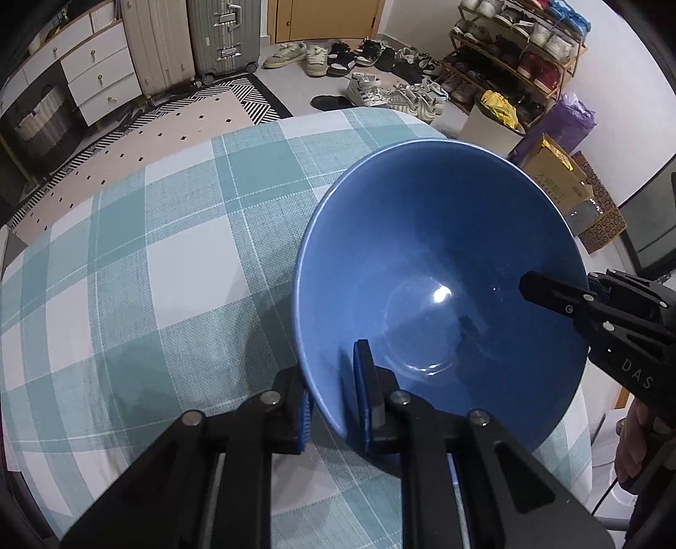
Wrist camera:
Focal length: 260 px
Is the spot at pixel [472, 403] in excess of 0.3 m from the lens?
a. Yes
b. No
b
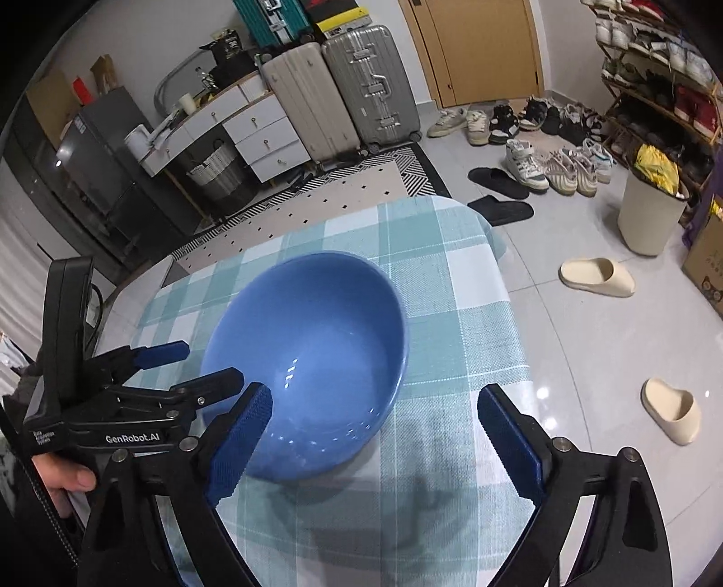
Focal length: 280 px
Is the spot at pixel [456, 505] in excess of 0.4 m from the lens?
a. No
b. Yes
a
